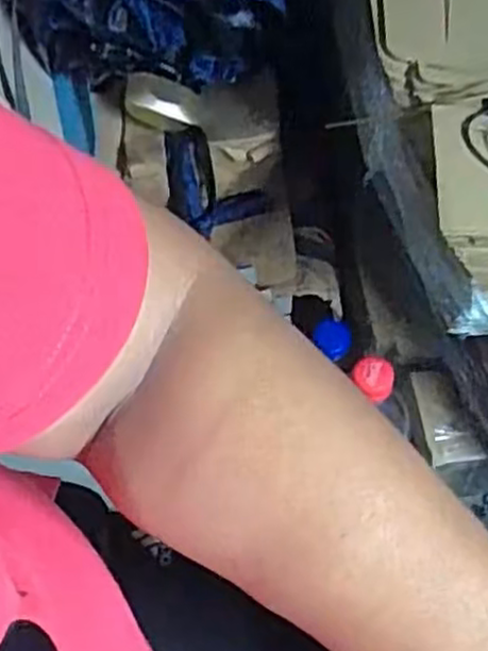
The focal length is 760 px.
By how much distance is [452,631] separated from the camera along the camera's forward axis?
20.6cm

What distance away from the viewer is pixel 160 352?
0.741 feet

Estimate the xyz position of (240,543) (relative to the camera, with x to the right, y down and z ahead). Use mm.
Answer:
(-1, 67, 223)

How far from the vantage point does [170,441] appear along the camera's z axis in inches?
8.83

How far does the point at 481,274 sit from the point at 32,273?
0.271 m

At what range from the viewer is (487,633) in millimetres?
205

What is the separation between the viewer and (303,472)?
0.217 meters

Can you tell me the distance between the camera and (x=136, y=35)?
55.9 cm

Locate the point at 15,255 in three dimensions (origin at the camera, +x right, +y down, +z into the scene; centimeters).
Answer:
(-5.8, -1.6, 20.4)

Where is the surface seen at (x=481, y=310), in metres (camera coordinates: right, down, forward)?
(0.127, -0.005, 0.410)

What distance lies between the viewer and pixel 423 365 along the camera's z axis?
2.127ft

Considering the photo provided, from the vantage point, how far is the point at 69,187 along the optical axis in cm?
21.3

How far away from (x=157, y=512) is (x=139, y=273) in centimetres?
7.2

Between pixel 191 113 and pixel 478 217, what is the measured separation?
0.239m

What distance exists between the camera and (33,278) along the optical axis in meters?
0.205
